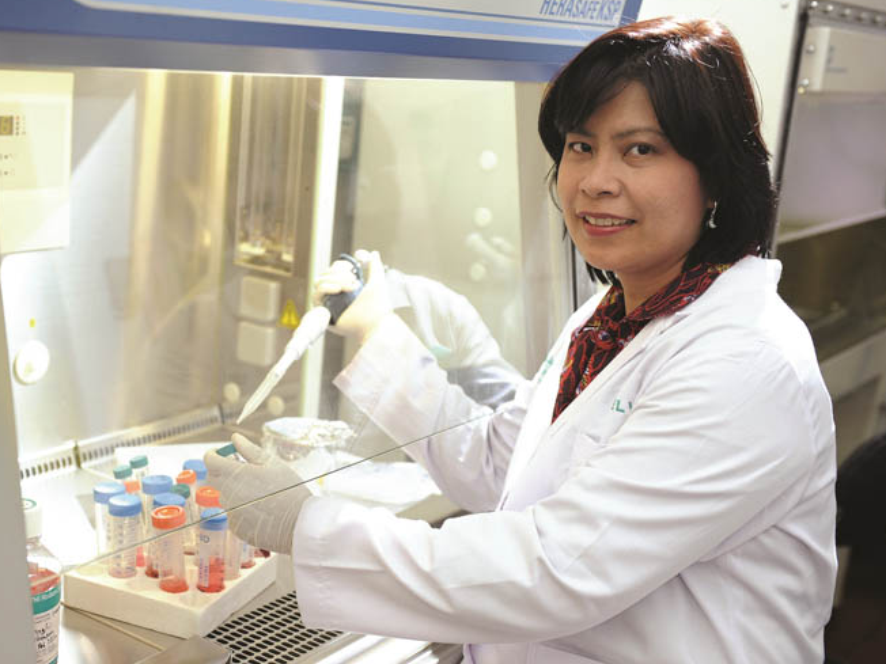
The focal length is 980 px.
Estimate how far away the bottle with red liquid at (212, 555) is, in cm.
143.2
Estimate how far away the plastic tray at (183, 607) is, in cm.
139.6
